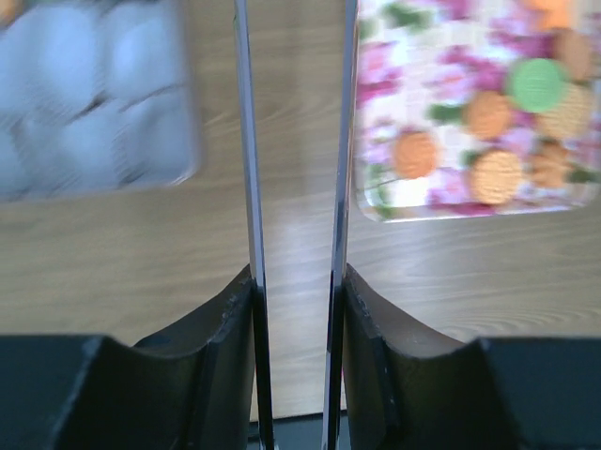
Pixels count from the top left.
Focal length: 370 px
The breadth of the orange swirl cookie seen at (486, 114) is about 0.04 m.
